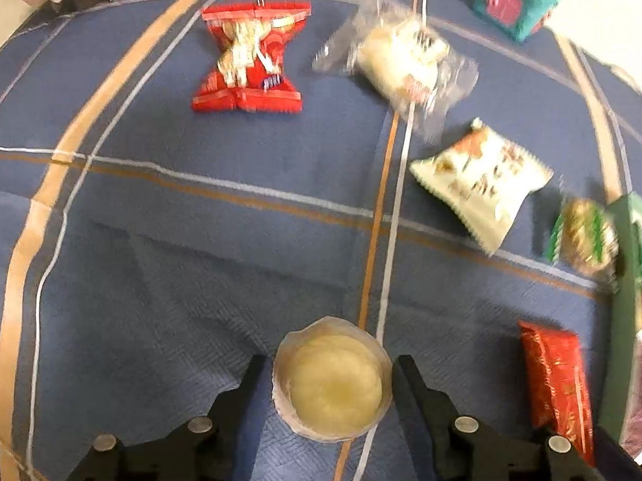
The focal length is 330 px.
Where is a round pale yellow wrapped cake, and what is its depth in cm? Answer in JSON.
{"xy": [333, 384], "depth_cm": 10.7}
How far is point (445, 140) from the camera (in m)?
0.189
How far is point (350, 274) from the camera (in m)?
0.164
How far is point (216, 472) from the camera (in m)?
0.062
